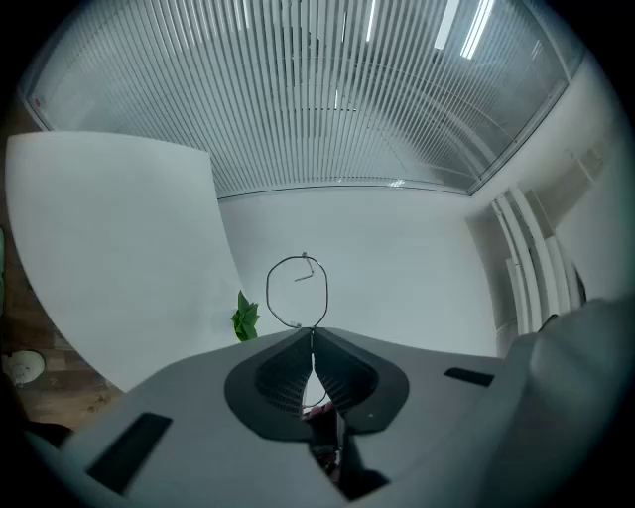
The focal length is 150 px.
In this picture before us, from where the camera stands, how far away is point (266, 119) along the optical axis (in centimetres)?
36.7

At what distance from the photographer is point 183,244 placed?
1.067 ft

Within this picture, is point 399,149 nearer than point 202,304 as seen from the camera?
No

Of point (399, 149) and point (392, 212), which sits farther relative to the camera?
point (392, 212)

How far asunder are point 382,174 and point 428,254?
551mm

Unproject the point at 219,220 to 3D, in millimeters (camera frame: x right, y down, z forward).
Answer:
(-386, -126, 524)

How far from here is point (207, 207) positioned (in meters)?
0.45

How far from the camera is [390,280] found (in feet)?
2.50

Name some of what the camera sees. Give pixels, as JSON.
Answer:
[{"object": "glasses", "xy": [267, 294]}]

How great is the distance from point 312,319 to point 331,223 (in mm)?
502

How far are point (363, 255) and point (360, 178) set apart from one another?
0.39 metres

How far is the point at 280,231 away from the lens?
0.70 metres

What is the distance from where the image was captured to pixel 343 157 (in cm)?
56.2

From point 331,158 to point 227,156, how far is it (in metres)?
0.41

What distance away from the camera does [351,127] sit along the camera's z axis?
43.0cm

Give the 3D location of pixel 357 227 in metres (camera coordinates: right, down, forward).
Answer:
(0.203, -0.126, 0.739)

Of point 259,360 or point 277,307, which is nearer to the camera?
point 259,360

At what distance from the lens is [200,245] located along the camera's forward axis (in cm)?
40.3
